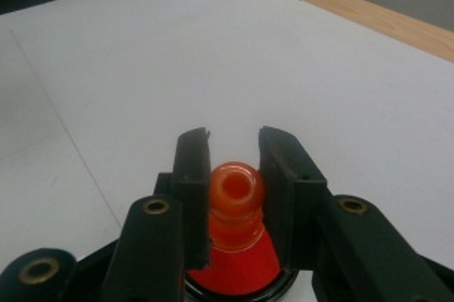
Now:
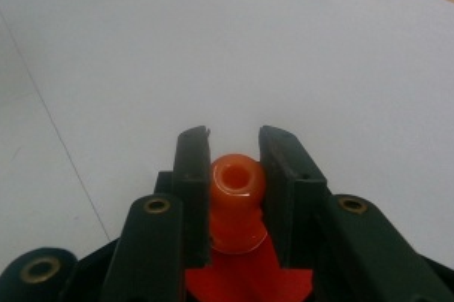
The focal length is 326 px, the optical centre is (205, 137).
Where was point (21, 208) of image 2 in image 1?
[62, 224]
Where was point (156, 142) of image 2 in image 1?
[162, 169]
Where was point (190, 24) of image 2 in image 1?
[187, 69]
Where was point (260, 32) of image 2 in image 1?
[245, 74]
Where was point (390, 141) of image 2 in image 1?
[346, 162]
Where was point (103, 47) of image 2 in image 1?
[116, 91]
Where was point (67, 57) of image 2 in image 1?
[88, 101]
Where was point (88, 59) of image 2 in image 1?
[105, 101]
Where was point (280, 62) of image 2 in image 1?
[260, 99]
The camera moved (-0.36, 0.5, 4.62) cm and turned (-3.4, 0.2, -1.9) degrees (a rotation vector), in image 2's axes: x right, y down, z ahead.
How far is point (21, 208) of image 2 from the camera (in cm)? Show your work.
Match in image 1: (62, 224)
Lens distortion: small
With the camera's turn undone = (62, 224) rotated by (3.4, -0.2, 1.9) degrees = (60, 199)
Disparity in x = 60 - 21 = 39 px
Pixels from centre = 60 - 205 = -145 px
Depth = (focal length * move right - pixels from centre * move ahead) / disparity = (326 * (-0.36) - (-145) * 4.62) / 39 = (-117.36 - (-669.9)) / 39 = 552.54 / 39 = 14.2 cm
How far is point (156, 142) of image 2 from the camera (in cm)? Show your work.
Match in image 1: (162, 169)
Lens distortion: small
With the camera's turn undone = (162, 169) rotated by (3.4, -0.2, 1.9) degrees = (160, 148)
Disparity in y = 148 - 142 = 6 px, too small to triangulate
Depth by eye ≈ 16.4 cm
